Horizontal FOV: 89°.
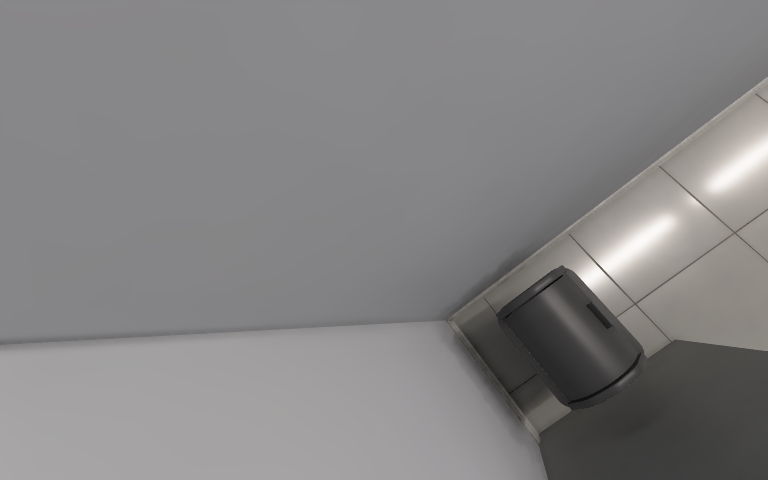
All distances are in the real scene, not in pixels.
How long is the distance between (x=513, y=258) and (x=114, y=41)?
1.129 metres

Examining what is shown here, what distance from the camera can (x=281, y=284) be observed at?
29.4 centimetres

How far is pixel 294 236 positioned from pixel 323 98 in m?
0.104

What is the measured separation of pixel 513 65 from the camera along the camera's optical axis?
0.779 feet

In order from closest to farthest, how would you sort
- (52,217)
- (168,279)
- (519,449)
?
(52,217) → (168,279) → (519,449)

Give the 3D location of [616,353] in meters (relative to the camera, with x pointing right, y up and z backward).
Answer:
(0.574, -0.280, -0.961)

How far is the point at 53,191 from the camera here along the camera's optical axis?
12.6 cm

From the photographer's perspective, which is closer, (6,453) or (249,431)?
(6,453)

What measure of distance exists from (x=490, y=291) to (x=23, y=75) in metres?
1.451

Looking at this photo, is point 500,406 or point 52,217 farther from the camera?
point 500,406

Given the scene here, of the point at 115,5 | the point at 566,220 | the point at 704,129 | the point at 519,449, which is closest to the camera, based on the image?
the point at 115,5

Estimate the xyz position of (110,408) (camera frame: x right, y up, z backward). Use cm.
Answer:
(-13.3, -8.2, -18.9)

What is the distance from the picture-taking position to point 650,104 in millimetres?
560

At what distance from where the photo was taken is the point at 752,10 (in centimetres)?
47.6

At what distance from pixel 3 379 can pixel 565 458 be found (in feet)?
4.036

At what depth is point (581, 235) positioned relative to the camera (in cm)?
147.0

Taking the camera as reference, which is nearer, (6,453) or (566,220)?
(6,453)

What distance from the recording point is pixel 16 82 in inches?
3.83

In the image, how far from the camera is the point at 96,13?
0.096 m

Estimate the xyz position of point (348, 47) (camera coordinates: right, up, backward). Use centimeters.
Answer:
(-1.4, 7.5, -15.1)

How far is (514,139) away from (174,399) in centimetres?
31.9

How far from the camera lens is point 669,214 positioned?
1399 mm

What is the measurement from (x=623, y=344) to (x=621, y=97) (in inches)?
30.56
